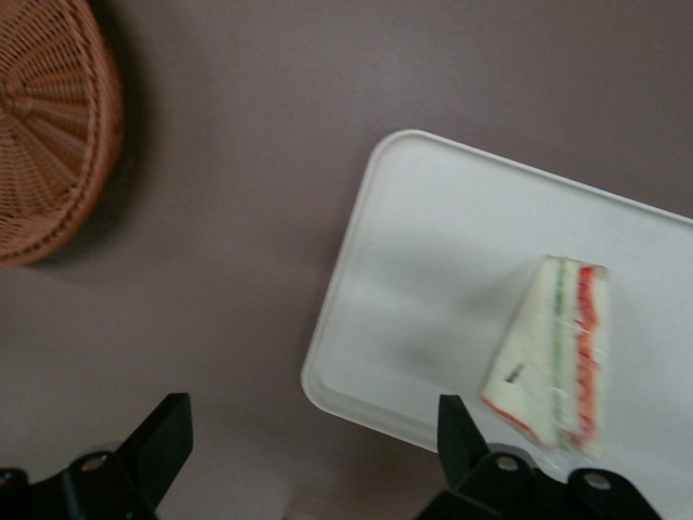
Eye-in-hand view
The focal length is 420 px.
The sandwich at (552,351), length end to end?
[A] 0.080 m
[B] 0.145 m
B
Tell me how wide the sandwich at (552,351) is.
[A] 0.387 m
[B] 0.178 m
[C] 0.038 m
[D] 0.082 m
D
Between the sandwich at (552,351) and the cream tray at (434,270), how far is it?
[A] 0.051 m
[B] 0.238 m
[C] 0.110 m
C
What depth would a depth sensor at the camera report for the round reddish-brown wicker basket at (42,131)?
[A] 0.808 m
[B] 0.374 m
B
